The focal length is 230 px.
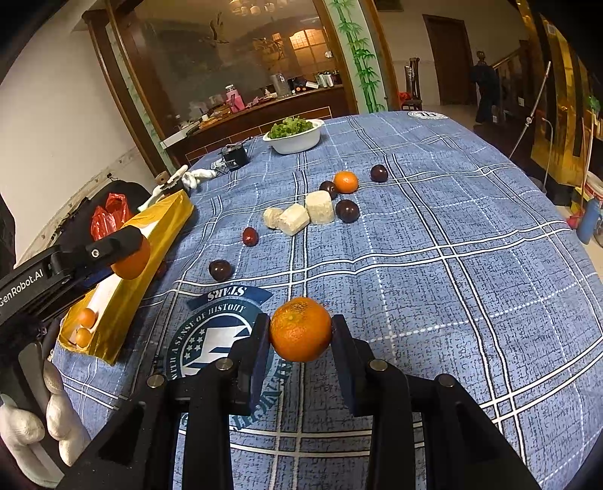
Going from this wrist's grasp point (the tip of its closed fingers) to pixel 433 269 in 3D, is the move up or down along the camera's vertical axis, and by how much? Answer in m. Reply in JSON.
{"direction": "up", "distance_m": 0.028}

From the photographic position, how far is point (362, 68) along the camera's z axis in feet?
3.063

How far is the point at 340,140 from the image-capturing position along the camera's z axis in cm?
48.4

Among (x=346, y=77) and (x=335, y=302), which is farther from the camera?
(x=346, y=77)

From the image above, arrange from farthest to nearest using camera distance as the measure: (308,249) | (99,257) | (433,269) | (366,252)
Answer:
1. (308,249)
2. (366,252)
3. (433,269)
4. (99,257)

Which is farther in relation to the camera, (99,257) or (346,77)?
(346,77)

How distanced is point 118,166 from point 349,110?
1688mm

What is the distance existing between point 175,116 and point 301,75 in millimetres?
941

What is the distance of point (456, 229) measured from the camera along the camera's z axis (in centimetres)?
20.7

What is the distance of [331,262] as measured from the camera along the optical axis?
227mm

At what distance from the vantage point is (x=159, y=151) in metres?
1.422

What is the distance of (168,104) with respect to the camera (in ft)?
3.884

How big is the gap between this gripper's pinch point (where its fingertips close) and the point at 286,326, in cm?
2.8

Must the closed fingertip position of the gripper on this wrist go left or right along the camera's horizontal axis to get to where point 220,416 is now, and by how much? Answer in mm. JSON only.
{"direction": "left", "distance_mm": 22}

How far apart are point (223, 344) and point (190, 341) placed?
4.3cm

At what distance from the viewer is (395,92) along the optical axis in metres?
0.933

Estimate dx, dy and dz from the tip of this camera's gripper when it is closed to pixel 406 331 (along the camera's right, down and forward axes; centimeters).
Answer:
(8.0, 1.7, 2.6)

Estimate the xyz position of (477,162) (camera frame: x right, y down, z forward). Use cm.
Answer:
(30.4, -16.5, 27.7)

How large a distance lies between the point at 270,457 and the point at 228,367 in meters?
0.105

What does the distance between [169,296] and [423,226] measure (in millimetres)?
312

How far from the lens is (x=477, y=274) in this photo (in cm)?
16.3

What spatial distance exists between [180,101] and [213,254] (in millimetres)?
1584

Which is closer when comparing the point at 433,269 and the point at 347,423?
the point at 347,423

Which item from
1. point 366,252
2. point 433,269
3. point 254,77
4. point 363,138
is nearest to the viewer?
point 433,269

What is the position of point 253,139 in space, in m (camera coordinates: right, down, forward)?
(-0.148, -0.396, 0.679)

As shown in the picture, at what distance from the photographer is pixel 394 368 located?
0.071 metres

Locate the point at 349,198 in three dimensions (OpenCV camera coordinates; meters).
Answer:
(0.070, -0.085, 0.302)
